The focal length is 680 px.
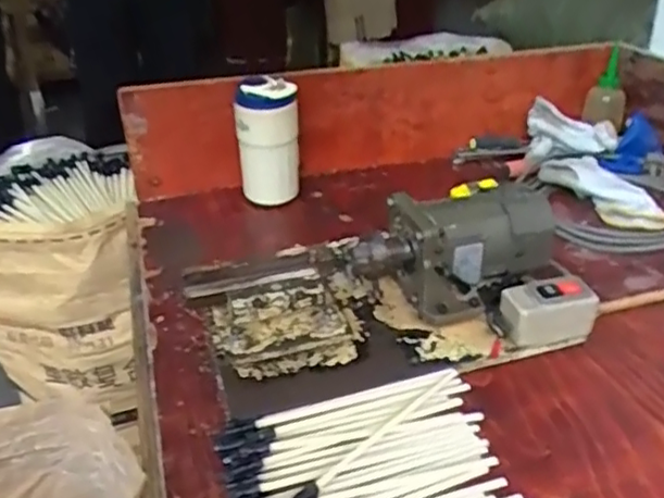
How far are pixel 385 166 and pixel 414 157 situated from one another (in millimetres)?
49

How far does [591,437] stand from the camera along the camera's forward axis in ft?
1.82

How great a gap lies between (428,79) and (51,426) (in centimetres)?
66.3

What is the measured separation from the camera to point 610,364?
2.075 feet

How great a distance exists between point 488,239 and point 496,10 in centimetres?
190.9

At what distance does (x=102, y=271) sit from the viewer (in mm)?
970

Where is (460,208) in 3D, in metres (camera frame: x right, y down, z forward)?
(0.127, -0.041, 0.671)

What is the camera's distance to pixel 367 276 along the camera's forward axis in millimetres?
683

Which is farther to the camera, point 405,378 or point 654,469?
point 405,378

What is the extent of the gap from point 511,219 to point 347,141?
387 millimetres

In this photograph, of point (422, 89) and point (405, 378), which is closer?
point (405, 378)

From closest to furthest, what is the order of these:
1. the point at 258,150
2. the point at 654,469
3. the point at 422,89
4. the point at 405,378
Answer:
1. the point at 654,469
2. the point at 405,378
3. the point at 258,150
4. the point at 422,89

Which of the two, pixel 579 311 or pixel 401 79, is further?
pixel 401 79

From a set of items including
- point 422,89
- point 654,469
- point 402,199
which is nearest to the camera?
point 654,469

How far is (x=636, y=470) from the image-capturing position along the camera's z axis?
20.60 inches

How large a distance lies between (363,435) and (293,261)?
0.18 meters

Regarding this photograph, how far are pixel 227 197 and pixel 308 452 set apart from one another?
485mm

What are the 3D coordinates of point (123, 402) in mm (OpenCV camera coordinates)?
(-337, 249, 1097)

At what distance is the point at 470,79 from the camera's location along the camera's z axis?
0.97 meters

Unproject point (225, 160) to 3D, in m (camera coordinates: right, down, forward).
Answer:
(-0.165, -0.137, 1.049)

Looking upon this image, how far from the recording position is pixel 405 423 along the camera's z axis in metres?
0.56

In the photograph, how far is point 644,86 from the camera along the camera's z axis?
99.1 cm

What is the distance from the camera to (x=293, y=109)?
2.783ft
